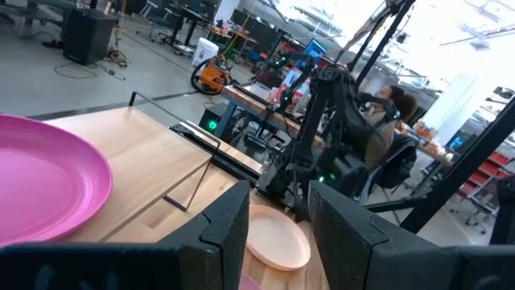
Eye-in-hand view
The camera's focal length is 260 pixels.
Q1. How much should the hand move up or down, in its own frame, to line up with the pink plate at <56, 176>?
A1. Down 7.6 centimeters

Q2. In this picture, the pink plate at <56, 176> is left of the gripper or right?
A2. Left

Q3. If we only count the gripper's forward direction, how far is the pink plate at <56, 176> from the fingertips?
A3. About 16.9 centimeters

